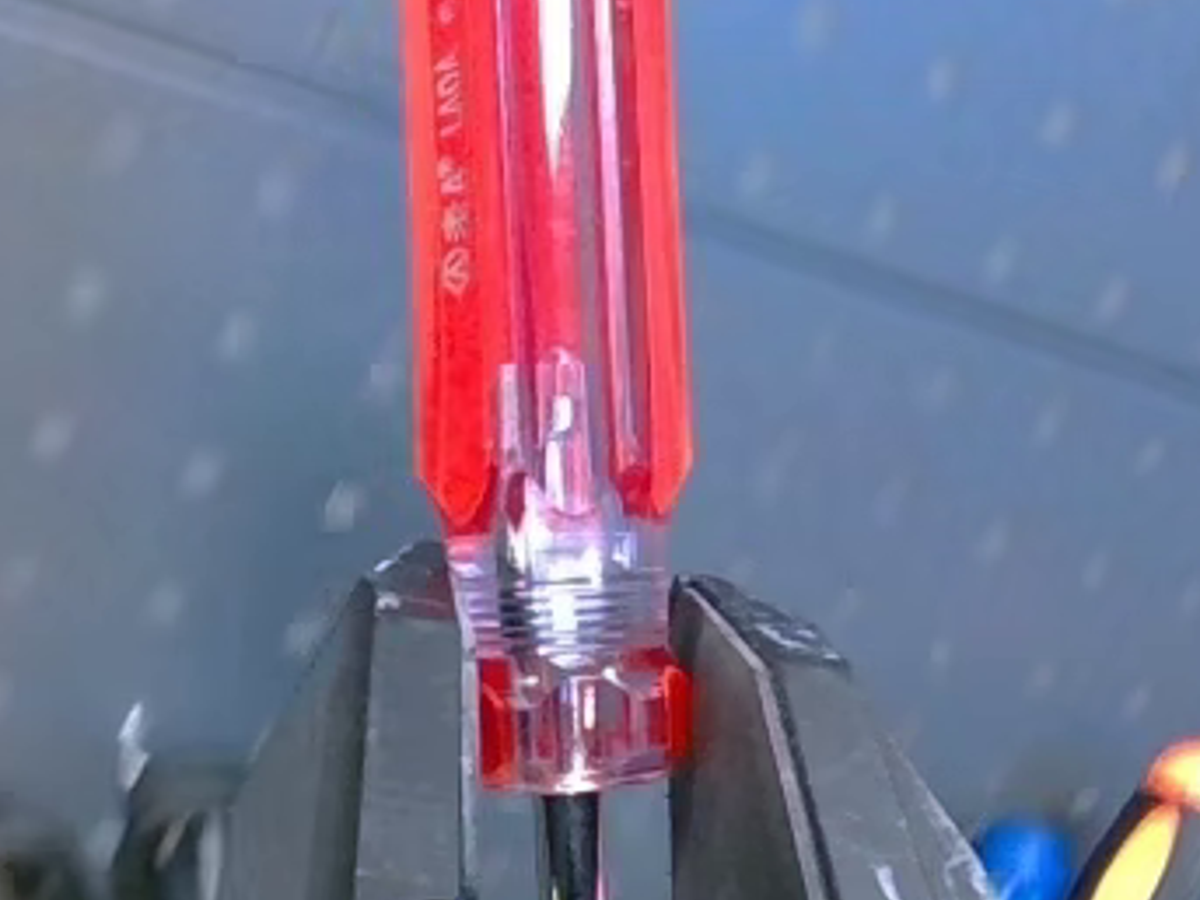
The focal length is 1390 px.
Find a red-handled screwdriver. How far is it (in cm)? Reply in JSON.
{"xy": [544, 218], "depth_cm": 11.3}
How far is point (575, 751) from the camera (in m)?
0.113
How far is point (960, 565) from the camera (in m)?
0.259
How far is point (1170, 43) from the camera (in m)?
0.232
